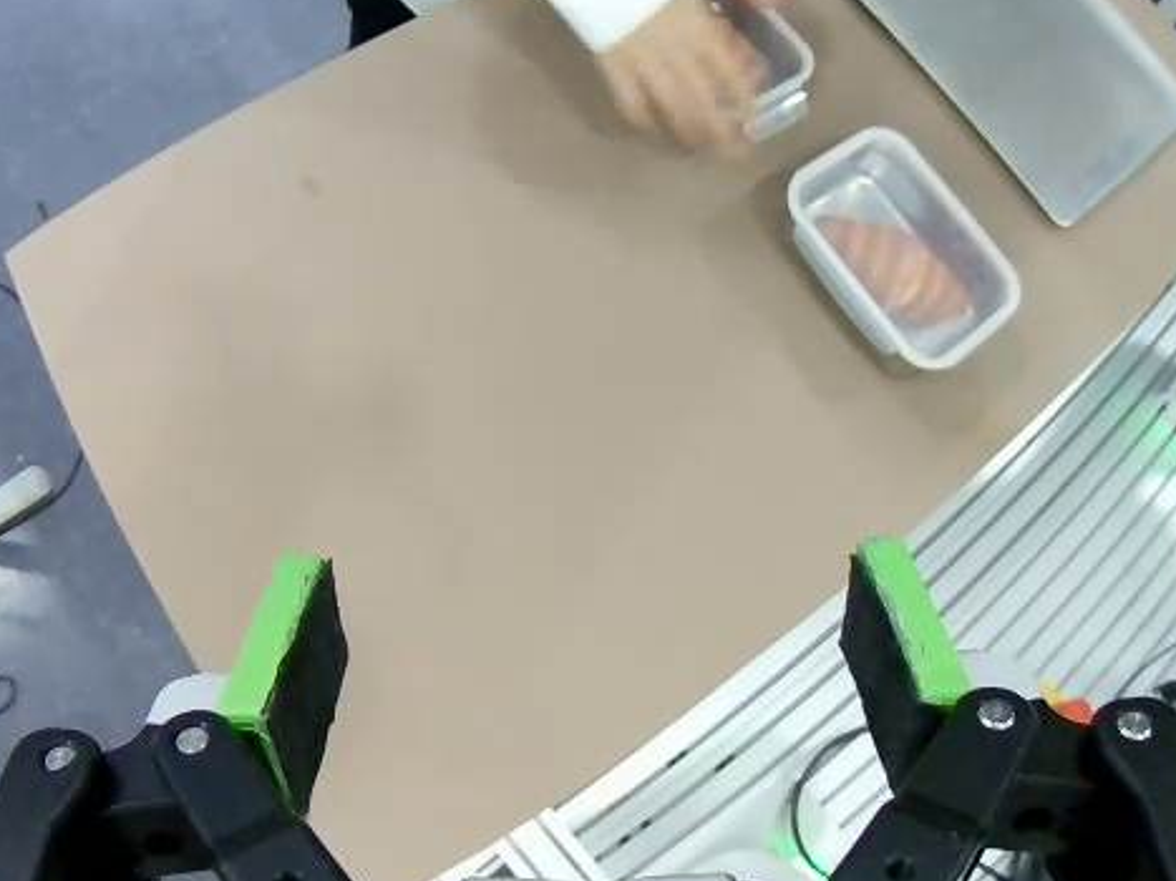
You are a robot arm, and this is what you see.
(1) How far does the bread extend at its longest (cm)?
Solution: At its longest, the bread measures roughly 11.9 cm.
(2) distance camera the bread
(in cm)
Solution: Along the camera's viewing axis, the bread is 71.1 cm out.
